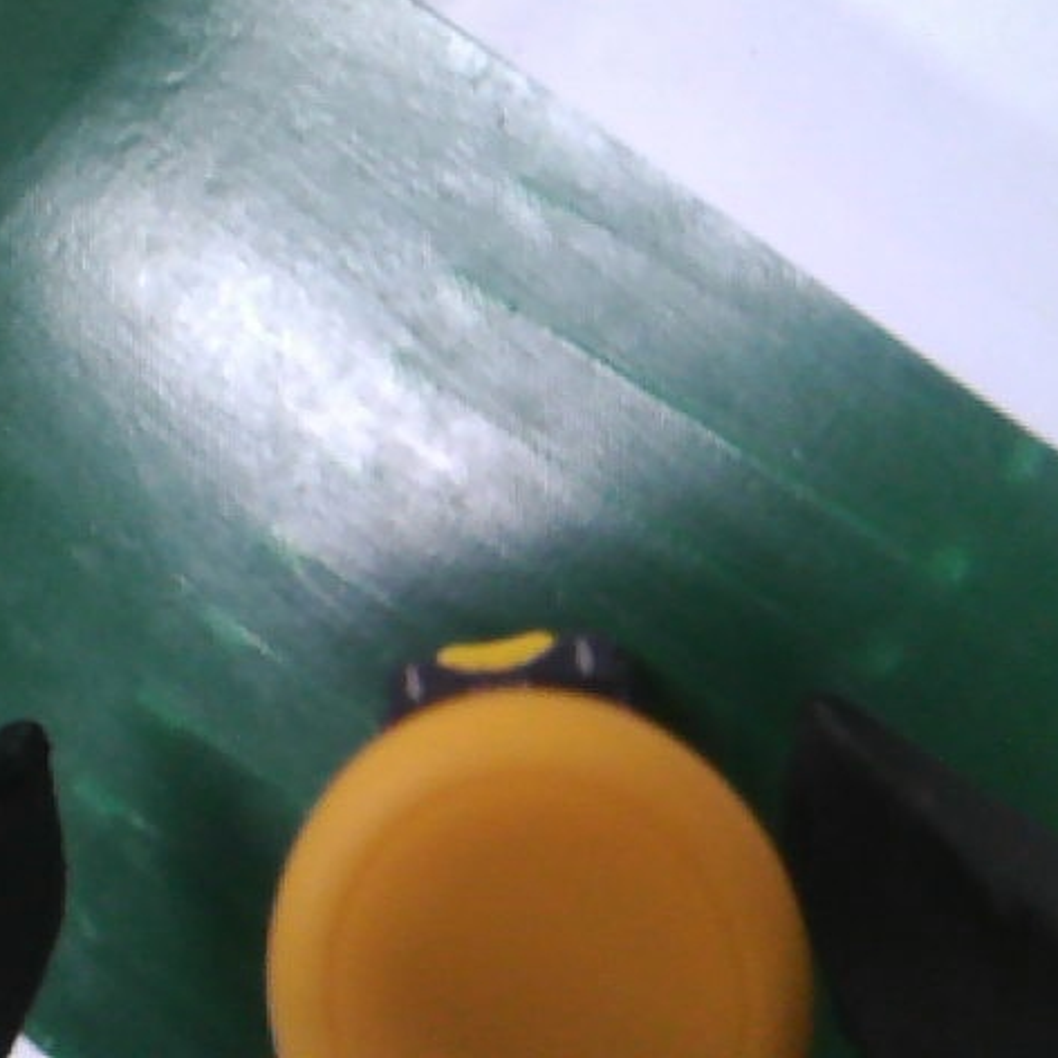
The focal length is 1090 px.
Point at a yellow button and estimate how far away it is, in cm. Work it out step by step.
Location: (525, 877)
Opposite edges: (285, 873), (783, 873)
Span in the image = 783 - 285 = 498 px
Real span ≈ 4.3 cm
Depth = focal length × real span / span in the image = 1090 × 4.3 / 498 = 9.4 cm
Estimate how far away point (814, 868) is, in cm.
11.1
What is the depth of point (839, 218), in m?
0.220
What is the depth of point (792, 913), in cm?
9.4
